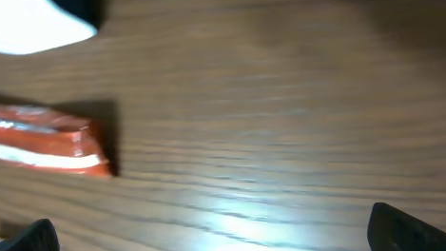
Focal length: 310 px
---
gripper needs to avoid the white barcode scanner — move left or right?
right
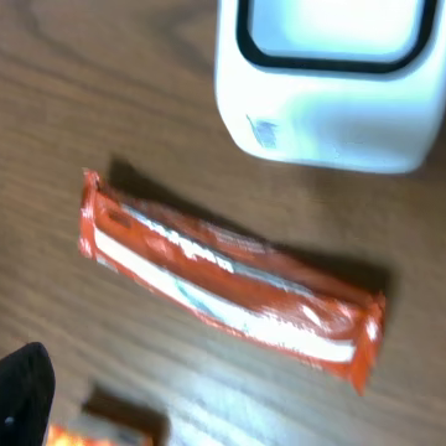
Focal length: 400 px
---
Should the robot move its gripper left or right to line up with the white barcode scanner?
right
